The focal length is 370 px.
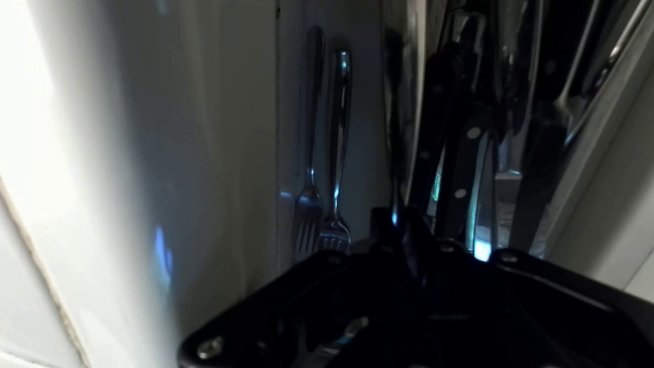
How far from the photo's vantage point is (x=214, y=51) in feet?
0.23

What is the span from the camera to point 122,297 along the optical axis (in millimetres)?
86

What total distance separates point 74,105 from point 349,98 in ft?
0.60

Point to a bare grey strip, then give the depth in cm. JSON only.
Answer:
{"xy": [230, 127], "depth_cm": 8.1}

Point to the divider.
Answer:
[420, 45]

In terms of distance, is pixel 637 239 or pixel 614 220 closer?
pixel 637 239

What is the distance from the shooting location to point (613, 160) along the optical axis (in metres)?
0.20

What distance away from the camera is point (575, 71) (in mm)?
158

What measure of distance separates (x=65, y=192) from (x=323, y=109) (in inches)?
7.17

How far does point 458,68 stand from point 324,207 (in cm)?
14.2

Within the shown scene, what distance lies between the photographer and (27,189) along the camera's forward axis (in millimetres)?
74

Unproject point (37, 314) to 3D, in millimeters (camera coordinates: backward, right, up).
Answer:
(-102, -79, -35)

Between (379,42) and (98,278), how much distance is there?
17.9 cm

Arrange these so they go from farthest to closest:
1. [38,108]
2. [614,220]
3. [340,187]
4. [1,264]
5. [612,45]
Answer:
[340,187] → [614,220] → [612,45] → [1,264] → [38,108]

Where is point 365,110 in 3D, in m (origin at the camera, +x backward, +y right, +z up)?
(-0.231, 0.022, 0.047)

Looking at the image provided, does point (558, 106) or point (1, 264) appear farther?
point (558, 106)

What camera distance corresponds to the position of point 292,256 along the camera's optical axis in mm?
307

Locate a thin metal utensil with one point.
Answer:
(396, 197)

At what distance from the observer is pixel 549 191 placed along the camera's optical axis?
18.8cm

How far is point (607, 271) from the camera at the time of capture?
188mm
